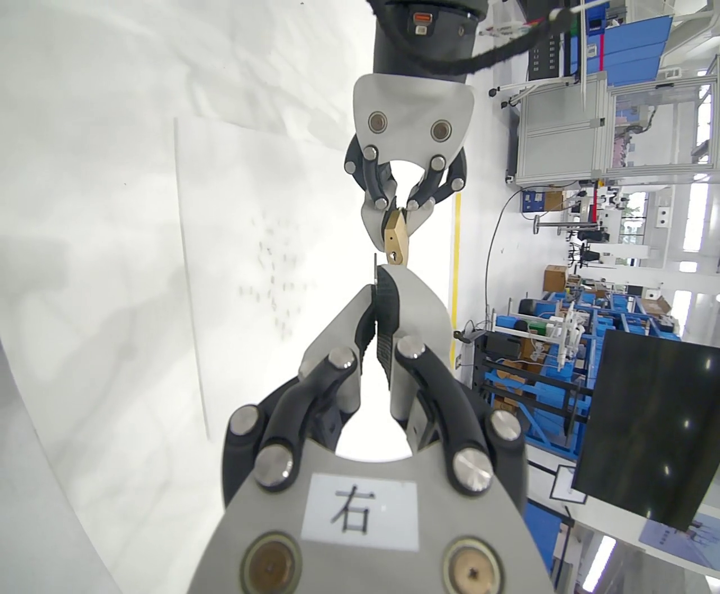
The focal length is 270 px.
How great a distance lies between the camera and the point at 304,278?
0.31m

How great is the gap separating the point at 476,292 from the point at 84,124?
9.220 ft

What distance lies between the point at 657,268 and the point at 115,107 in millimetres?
7647

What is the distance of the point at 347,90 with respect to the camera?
32.1 centimetres

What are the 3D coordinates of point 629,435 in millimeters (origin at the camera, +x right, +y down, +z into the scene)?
(1831, 1048, 1677)

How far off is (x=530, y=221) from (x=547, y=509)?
3.44 metres

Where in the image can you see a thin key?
(374, 268)

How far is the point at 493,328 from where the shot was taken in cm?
285.8

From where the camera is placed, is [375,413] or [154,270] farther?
[375,413]

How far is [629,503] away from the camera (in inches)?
66.41

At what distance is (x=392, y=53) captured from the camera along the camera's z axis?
0.468 feet

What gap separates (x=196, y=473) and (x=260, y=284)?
0.666ft

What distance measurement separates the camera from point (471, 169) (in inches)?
87.86

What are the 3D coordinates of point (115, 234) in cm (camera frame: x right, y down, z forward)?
(-18.7, -3.7, 19.0)

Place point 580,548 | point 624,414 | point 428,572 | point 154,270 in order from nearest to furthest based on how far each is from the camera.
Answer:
point 428,572
point 154,270
point 624,414
point 580,548

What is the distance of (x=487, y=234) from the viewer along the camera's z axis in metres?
2.67

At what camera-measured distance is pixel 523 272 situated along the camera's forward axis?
152.28 inches

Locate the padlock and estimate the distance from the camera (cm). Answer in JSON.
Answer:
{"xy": [394, 241], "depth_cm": 19.6}

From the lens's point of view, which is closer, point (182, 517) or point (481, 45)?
point (182, 517)
